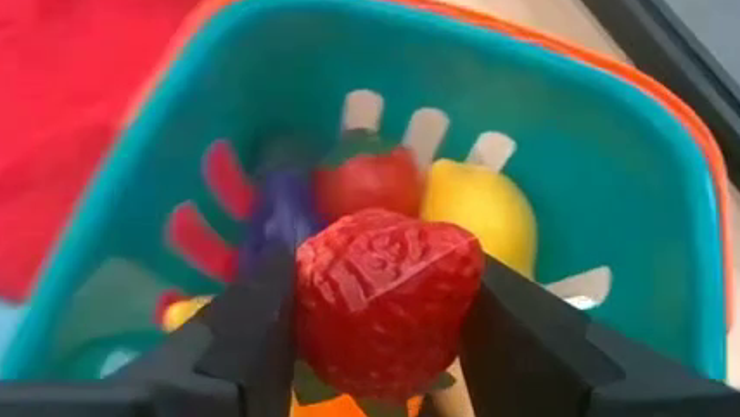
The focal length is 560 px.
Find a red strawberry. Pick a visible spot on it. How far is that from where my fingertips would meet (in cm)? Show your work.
Where the fingertips would meet: pixel (373, 283), depth ≈ 10.9 cm
Red strawberry: pixel (388, 267), depth ≈ 9.0 cm
Forward = object depth − fingertip depth = 9.0 − 10.9 = -1.9 cm
Right of the fingertips ≈ 0.1 cm
Down from the fingertips ≈ -0.6 cm
Straight-line distance = √(forward² + right² + down²) = √((-1.9)² + 0.1² + (-0.6)²) = 2.0 cm
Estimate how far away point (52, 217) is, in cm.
24.3
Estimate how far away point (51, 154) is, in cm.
25.2
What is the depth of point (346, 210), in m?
0.21
